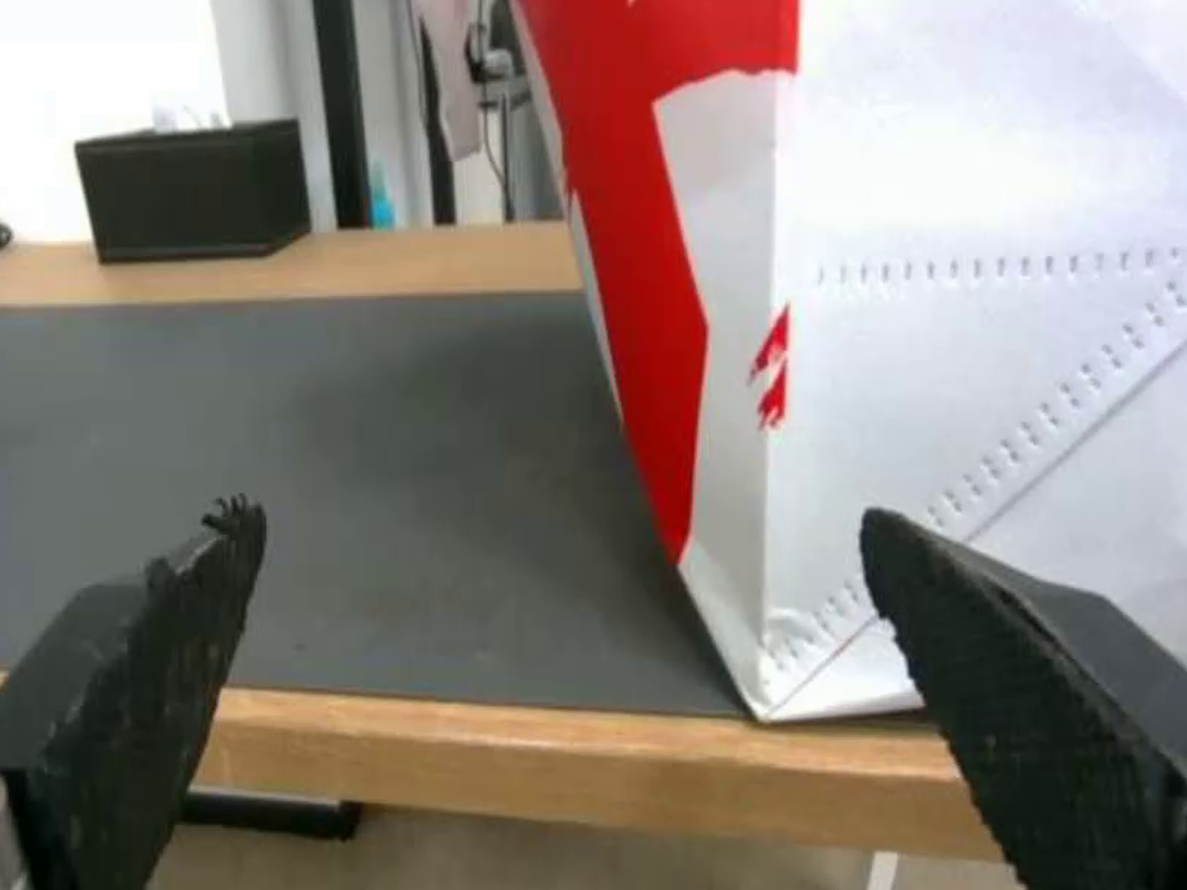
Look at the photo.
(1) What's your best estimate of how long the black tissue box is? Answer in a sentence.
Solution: The overall length of the black tissue box works out to 229 millimeters.
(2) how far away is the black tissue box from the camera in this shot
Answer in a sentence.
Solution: The black tissue box appears at a camera distance of 749 millimeters.
